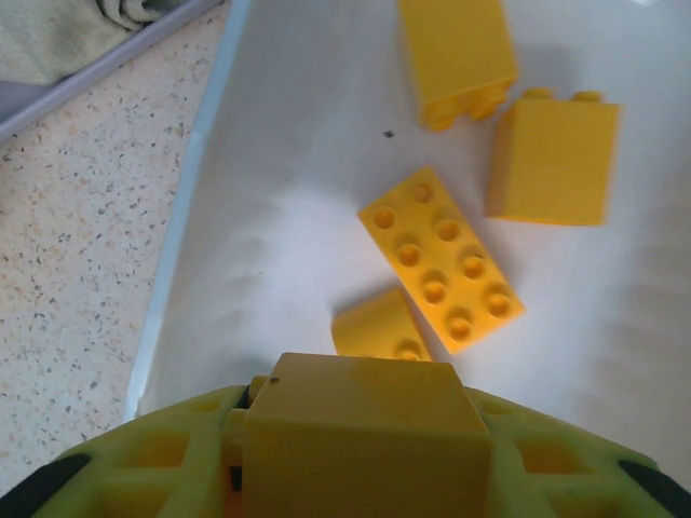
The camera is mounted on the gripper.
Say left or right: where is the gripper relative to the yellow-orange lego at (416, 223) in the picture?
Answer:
left
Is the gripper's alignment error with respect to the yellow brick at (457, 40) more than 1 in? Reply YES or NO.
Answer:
YES
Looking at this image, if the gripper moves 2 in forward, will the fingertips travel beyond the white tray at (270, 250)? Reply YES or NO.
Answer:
NO
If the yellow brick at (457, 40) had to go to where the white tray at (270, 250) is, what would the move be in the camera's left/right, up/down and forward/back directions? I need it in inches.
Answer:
2.7 in to the left / 2.6 in down / 1.8 in forward
